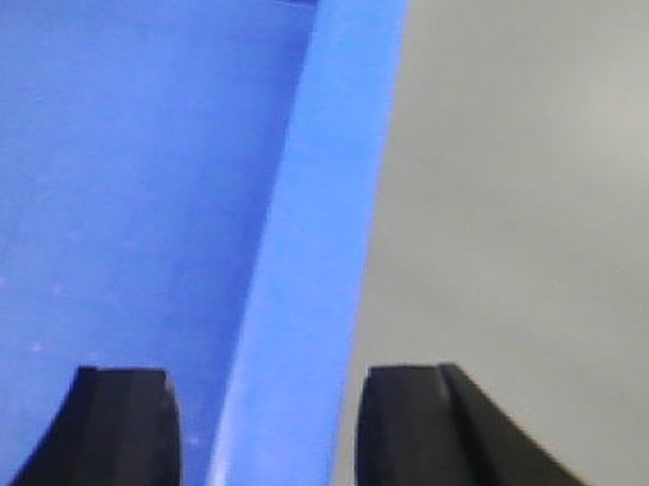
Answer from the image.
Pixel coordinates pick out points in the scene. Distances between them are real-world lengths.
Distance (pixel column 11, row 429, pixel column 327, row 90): 163 millimeters
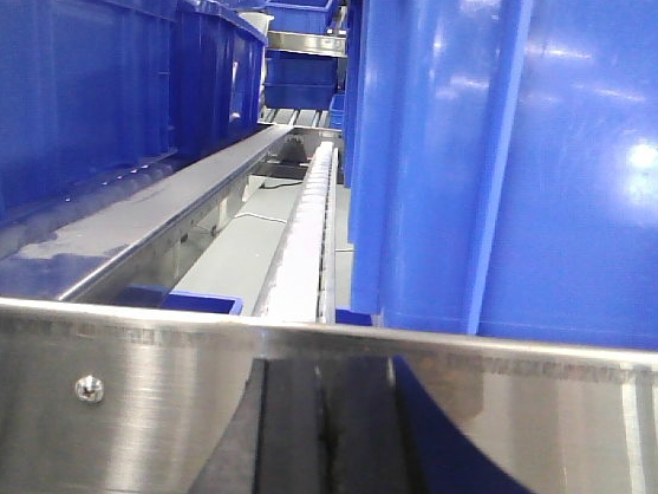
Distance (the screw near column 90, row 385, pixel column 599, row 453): 172 millimeters
